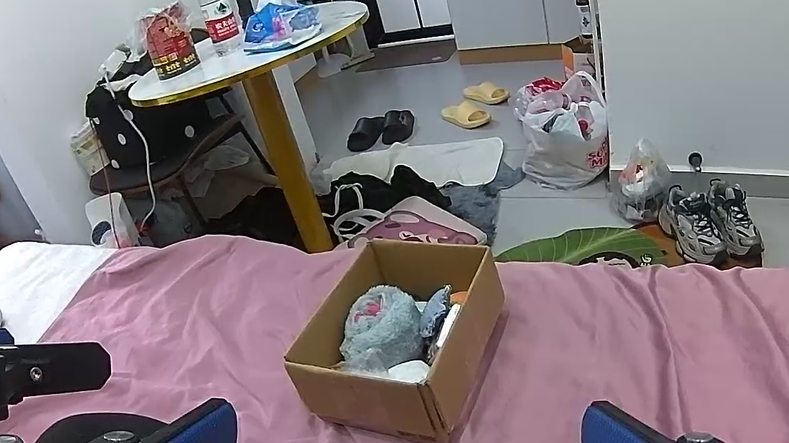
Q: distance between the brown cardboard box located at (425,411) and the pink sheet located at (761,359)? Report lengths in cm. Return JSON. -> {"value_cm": 35.0}
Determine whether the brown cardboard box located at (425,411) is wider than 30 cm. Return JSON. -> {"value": false}
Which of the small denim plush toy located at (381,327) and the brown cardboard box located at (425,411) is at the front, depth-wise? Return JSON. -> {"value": "brown cardboard box"}
